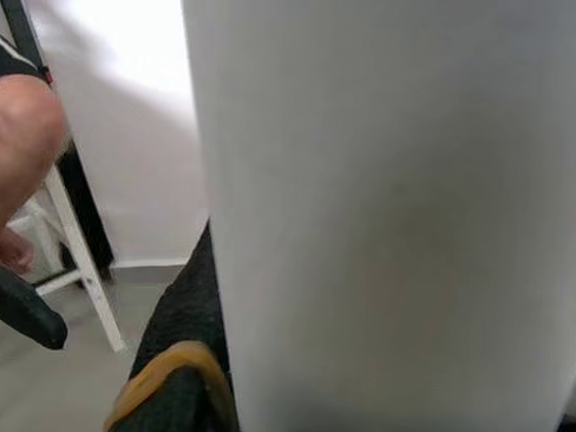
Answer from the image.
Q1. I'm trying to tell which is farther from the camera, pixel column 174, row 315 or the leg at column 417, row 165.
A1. pixel column 174, row 315

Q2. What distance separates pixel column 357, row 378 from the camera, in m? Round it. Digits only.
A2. 0.06

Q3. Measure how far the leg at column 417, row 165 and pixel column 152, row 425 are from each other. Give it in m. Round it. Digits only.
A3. 0.05

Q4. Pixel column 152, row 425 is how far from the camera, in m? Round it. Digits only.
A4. 0.07

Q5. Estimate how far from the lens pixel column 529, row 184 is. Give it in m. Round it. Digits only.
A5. 0.05

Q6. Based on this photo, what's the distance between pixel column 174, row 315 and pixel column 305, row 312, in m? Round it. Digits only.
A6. 0.02

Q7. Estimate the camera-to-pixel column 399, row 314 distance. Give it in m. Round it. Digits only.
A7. 0.05

